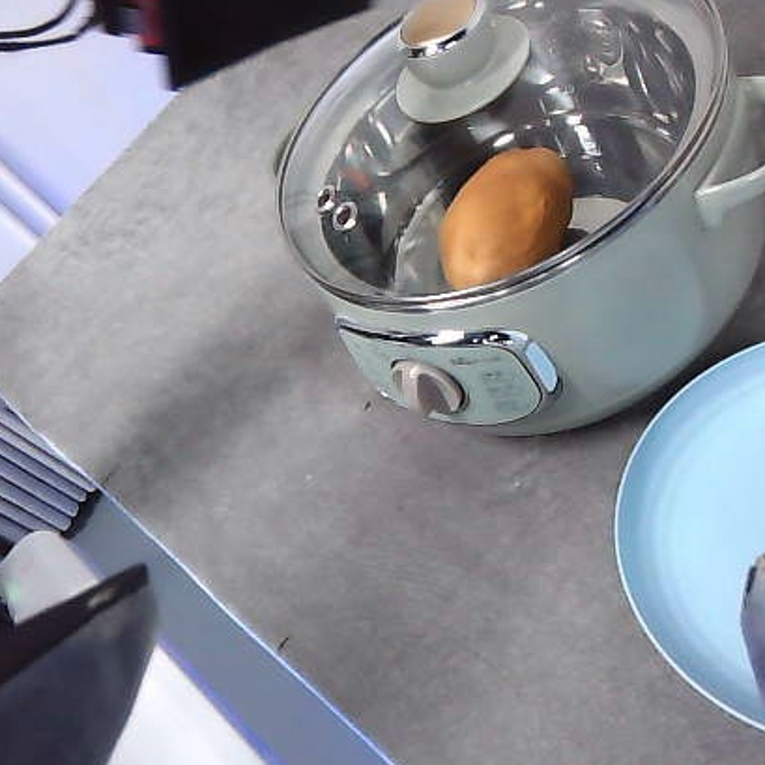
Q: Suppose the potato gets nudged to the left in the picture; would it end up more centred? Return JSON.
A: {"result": "yes"}
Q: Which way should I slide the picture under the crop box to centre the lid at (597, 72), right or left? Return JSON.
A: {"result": "left"}
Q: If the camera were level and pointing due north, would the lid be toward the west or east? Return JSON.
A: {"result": "east"}
